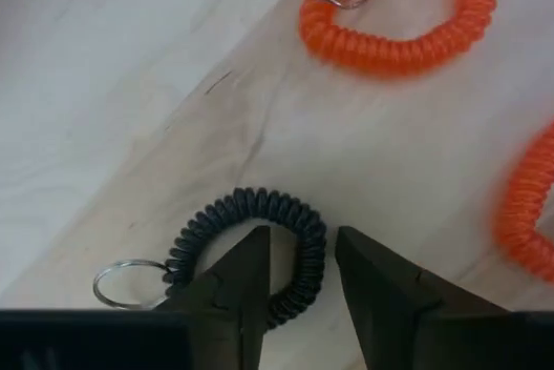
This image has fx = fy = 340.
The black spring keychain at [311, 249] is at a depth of 9.8 centimeters.
